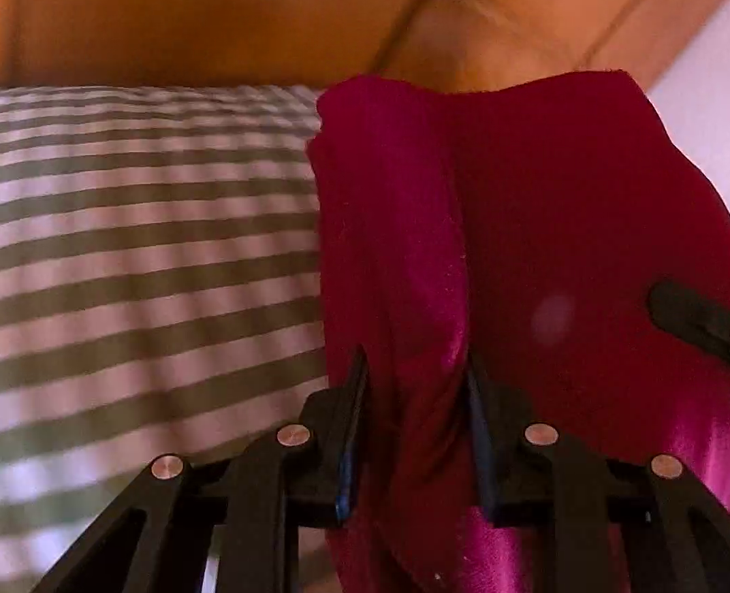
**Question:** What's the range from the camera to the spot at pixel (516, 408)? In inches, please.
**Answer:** 3.4 in.

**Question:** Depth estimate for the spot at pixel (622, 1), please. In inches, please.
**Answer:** 18.3 in.

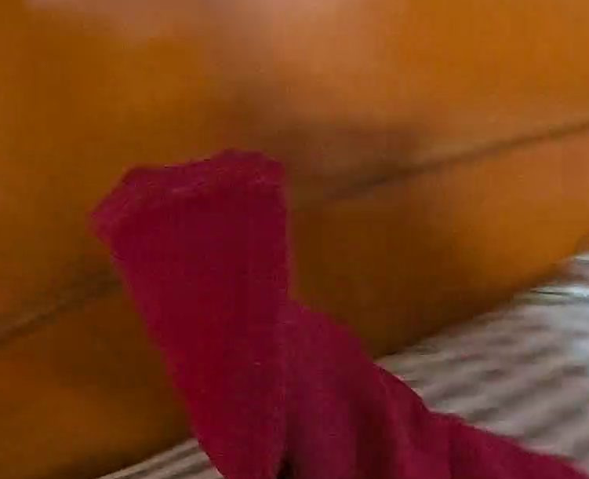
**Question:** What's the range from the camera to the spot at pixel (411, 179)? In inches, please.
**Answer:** 13.9 in.

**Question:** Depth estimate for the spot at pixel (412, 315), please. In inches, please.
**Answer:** 15.9 in.

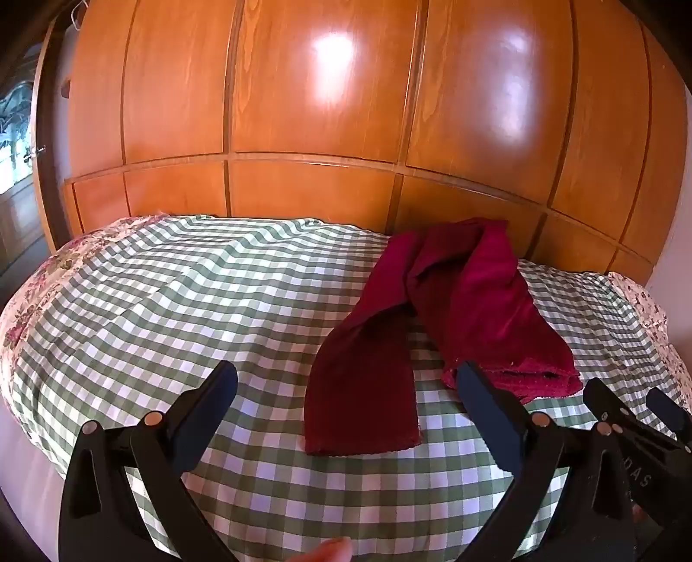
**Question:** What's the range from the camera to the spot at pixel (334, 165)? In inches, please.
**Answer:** 20.0 in.

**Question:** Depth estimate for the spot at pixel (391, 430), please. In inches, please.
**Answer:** 7.8 in.

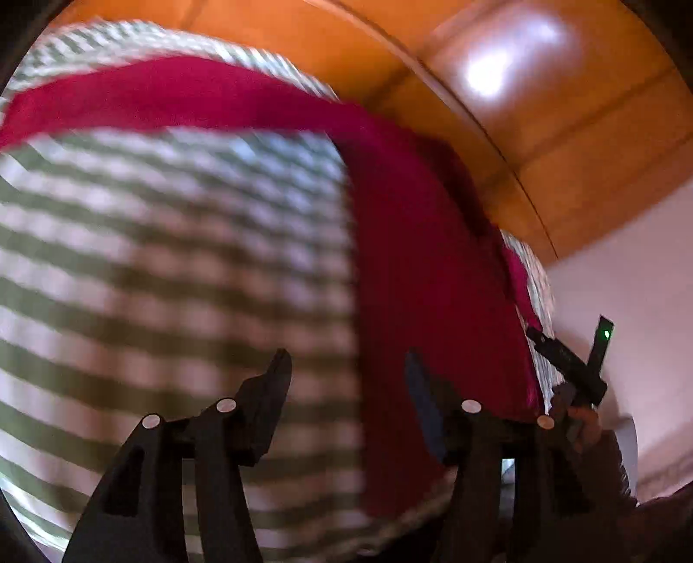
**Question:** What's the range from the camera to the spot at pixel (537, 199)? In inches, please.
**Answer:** 22.8 in.

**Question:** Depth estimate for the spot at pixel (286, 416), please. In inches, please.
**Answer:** 5.0 in.

